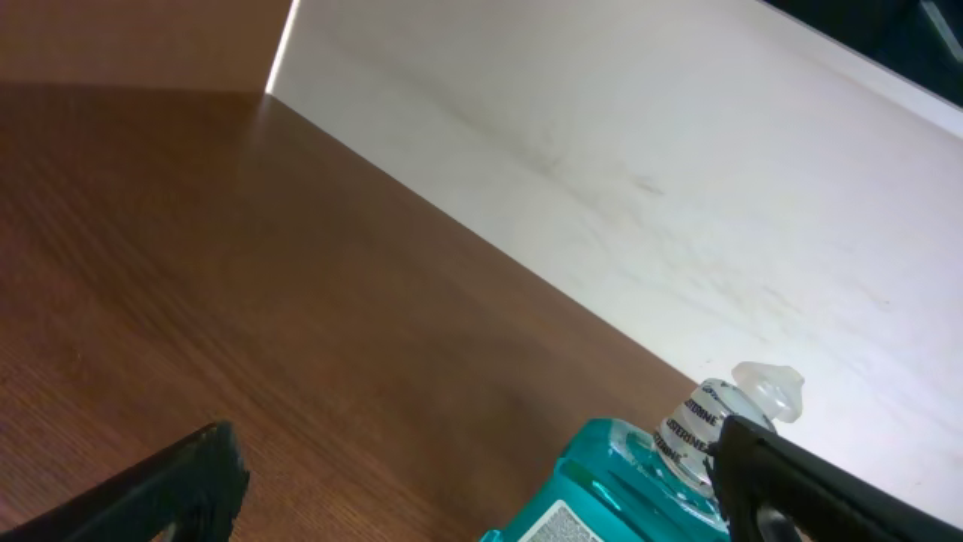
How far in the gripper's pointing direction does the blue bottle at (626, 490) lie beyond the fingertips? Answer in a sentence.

Depth-wise, along the approach, the blue bottle at (626, 490) lies in front of the fingers by 2.4 inches.

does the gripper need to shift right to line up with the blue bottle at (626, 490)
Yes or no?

yes

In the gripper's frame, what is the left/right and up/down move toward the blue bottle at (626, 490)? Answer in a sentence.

Aligning the claw with the blue bottle at (626, 490) in the gripper's frame takes 2.2 inches to the right and 3.4 inches down.

